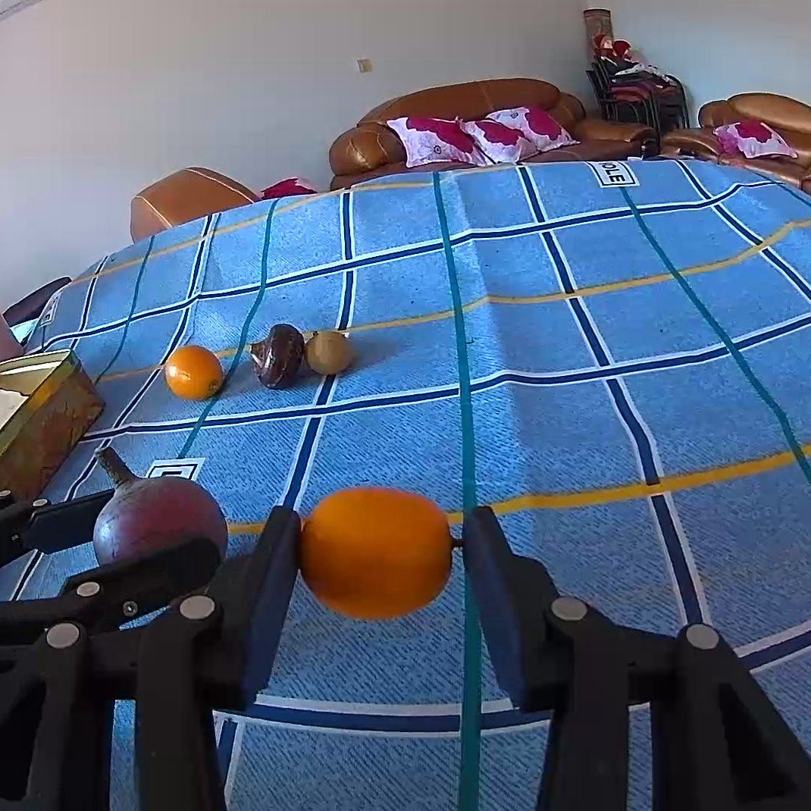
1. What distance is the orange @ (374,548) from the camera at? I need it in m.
0.104 metres
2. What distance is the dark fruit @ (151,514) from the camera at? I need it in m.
0.142 metres
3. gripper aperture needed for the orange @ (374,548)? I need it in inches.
1.4 inches
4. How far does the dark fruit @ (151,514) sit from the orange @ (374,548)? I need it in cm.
8.5 centimetres
